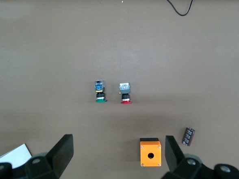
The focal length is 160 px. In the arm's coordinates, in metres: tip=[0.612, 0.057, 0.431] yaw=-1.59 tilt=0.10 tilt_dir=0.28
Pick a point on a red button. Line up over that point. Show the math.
Red button: at (125, 93)
Where the gripper would land: (130, 95)
Gap right in the image ≈ -0.017 m
Gap up in the image ≈ 0.011 m
Image right, in the arm's axes = (cos(yaw), sin(yaw)) = (cos(-1.59), sin(-1.59)) = (-0.019, -1.000)
Image up, in the arm's axes = (-sin(yaw), cos(yaw)) = (1.000, -0.019)
Move = gap right × image right + gap up × image up = -0.017 × (-0.019, -1.000) + 0.011 × (1.000, -0.019) = (0.011, 0.017) m
New position = tip + move = (0.612, 0.057) + (0.011, 0.017) = (0.623, 0.074) m
Distance to move = √(0.011² + 0.017²) = 0.02025 m
Lined up to begin with (within 0.02 m)? 0.02025 ≥ 0.02, so no
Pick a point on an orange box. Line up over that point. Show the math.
Orange box: at (150, 152)
Where the gripper would land: (130, 95)
Gap right in the image ≈ 0.069 m
Gap up in the image ≈ -0.198 m
Image right, in the arm's axes = (cos(yaw), sin(yaw)) = (cos(-1.59), sin(-1.59)) = (-0.019, -1.000)
Image up, in the arm's axes = (-sin(yaw), cos(yaw)) = (1.000, -0.019)
Move = gap right × image right + gap up × image up = 0.069 × (-0.019, -1.000) + (-0.198) × (1.000, -0.019) = (-0.199, -0.065) m
New position = tip + move = (0.612, 0.057) + (-0.199, -0.065) = (0.413, -0.008) m
Distance to move = √((-0.199)² + (-0.065)²) = 0.209 m
Lined up to begin with (within 0.02 m)? 0.209 ≥ 0.02, so no
